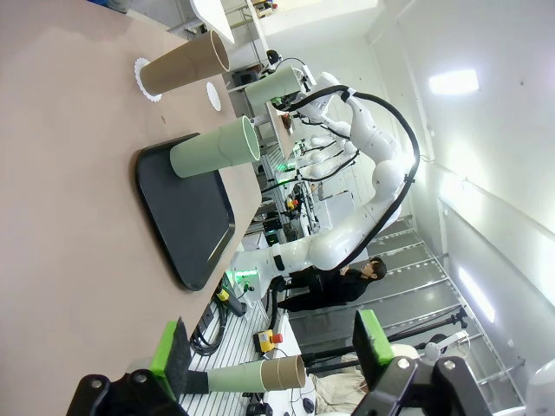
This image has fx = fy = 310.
[INFO] the spot at pixel <486, 178> distance from viewpoint: 275 cm.
[INFO] proximity winner the spot at pixel <414, 76> vs the spot at pixel <221, 243>: The spot at pixel <221, 243>.
[INFO] the spot at pixel <506, 210> camera range: 249 cm.
